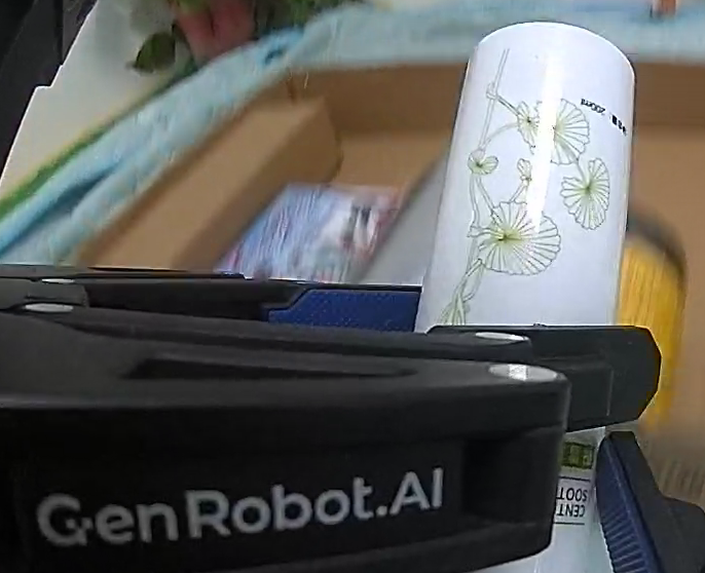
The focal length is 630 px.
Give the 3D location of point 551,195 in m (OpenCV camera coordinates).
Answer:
(0.037, -0.017, 0.113)

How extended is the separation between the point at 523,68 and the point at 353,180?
0.39 metres

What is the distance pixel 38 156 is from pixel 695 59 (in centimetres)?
93.3

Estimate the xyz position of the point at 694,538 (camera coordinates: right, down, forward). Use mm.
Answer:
(48, 37, 76)

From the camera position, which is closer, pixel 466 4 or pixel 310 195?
pixel 310 195

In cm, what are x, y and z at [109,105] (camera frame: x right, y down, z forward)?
(-43.7, -30.6, 102.0)

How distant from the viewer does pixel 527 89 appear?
11.8cm

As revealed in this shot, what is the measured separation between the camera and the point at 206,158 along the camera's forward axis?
1.526ft

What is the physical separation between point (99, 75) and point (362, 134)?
648 mm

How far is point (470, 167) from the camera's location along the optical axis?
4.77 inches

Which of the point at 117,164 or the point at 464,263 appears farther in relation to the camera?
the point at 117,164

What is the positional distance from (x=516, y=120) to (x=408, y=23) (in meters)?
0.80

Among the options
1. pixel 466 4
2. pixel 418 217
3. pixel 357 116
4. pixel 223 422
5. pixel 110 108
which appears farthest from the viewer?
pixel 110 108

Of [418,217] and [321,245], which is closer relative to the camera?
[418,217]

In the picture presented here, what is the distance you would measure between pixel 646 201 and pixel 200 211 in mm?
294

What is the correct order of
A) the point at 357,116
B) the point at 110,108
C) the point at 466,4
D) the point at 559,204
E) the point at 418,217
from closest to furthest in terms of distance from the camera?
the point at 559,204 → the point at 418,217 → the point at 357,116 → the point at 466,4 → the point at 110,108

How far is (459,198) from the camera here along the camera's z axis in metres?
0.12

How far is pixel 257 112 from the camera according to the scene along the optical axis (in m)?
0.52

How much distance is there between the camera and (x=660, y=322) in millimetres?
228

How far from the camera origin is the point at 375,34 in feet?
2.78

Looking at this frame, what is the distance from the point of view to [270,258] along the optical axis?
0.39 meters

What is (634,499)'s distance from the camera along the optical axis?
87mm

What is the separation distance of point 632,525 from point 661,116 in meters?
0.44
